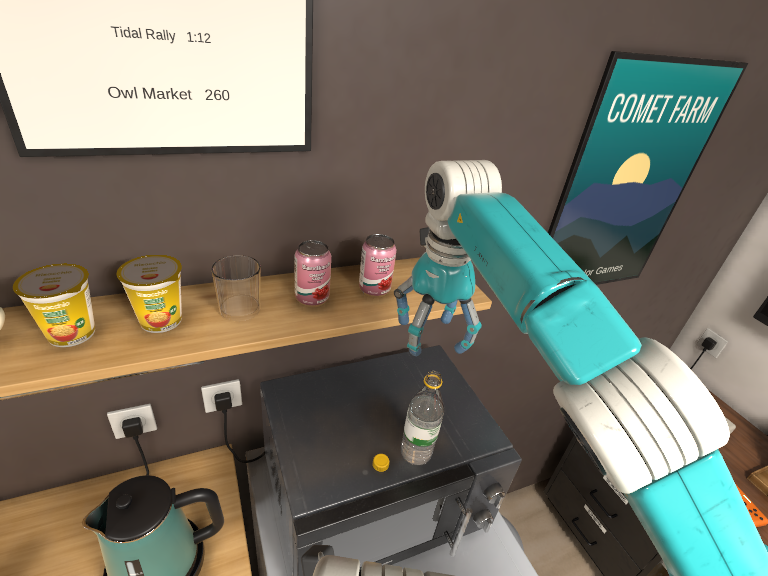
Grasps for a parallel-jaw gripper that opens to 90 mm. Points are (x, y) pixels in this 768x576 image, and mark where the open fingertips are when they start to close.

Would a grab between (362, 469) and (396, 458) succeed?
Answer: No

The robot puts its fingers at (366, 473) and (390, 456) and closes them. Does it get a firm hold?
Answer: No

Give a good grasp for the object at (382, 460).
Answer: [[377, 452], [384, 476]]

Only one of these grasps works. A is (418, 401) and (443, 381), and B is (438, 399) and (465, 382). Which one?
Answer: A

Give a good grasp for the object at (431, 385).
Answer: [[410, 382], [450, 400]]

